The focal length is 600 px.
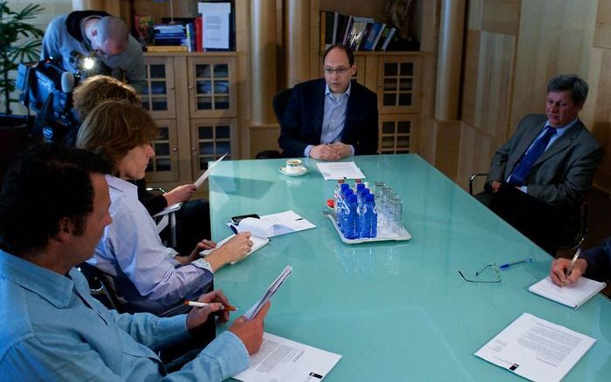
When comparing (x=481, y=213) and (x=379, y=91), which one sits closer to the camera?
(x=481, y=213)

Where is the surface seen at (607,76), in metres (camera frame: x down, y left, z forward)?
(-0.60, -1.57, 3.14)

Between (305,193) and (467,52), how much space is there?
2567 millimetres

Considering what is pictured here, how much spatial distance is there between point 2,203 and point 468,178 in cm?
413

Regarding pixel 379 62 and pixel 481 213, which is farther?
pixel 379 62

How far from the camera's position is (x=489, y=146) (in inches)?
173

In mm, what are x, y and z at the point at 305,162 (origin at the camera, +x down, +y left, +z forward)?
(-153, 2, 3254)

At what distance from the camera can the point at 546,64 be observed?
12.0ft

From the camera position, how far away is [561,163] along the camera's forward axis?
10.3ft

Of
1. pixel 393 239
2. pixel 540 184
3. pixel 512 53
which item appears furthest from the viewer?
pixel 512 53

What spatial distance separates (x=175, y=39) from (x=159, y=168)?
103 cm

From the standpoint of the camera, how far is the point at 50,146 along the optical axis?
4.07ft

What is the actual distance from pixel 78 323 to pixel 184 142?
3.75m

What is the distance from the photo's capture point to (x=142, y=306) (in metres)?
1.92

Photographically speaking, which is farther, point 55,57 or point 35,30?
point 35,30

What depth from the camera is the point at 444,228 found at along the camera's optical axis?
2.33 metres

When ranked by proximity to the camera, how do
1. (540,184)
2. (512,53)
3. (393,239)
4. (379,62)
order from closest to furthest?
1. (393,239)
2. (540,184)
3. (512,53)
4. (379,62)

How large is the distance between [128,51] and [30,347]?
2986mm

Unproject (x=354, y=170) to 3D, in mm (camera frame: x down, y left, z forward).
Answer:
(-104, -251, 3074)

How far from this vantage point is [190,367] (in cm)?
139

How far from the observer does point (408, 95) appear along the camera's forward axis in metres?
5.00

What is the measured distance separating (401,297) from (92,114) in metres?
1.13

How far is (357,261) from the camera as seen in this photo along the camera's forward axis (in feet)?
6.64
